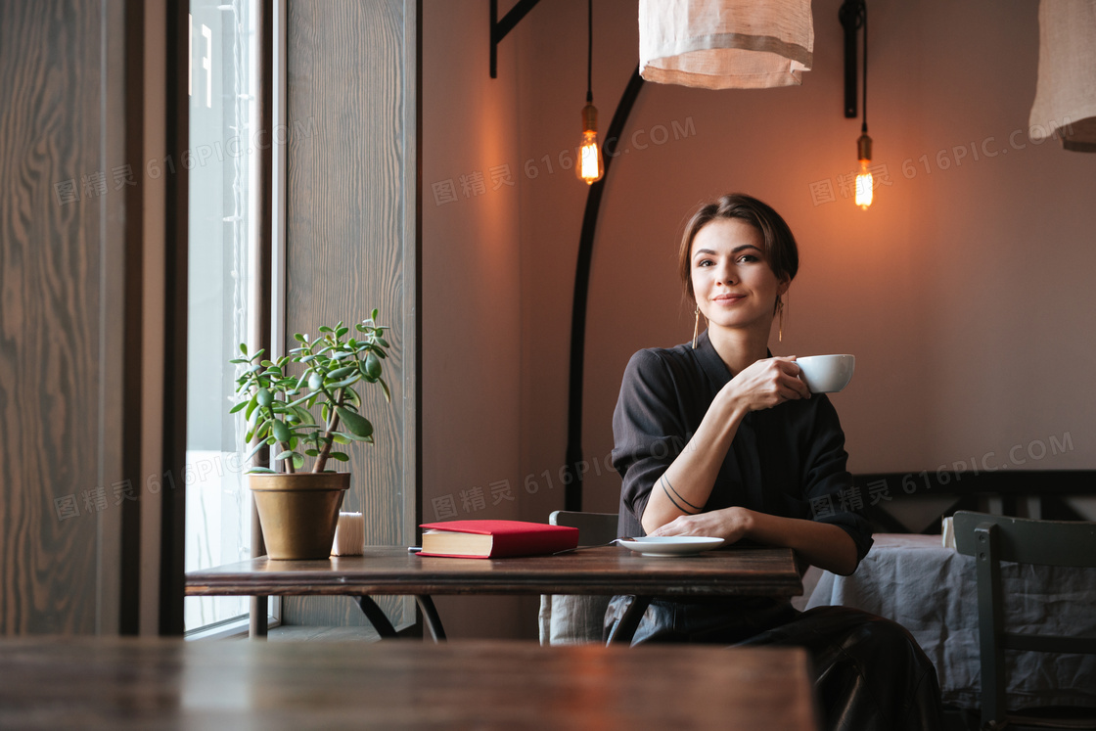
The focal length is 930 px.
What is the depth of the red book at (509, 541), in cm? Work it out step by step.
Opposite edges: (422, 538), (579, 538)
Physical span ≈ 23.7 cm
Span in pixels = 579 - 422 = 157 px
Depth = focal length · physical span / span in pixels = 930 · 23.7 / 157 = 140.4 cm
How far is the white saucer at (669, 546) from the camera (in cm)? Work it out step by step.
Opposite edges: (615, 541), (724, 541)
Physical span ≈ 16.0 cm
Span in pixels = 724 - 615 = 109 px
Depth = focal length · physical span / span in pixels = 930 · 16.0 / 109 = 136.5 cm
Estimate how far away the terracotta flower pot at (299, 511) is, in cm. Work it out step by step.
Opposite edges: (248, 480), (350, 480)
Physical span ≈ 15.8 cm
Span in pixels = 350 - 248 = 102 px
Depth = focal length · physical span / span in pixels = 930 · 15.8 / 102 = 144.1 cm
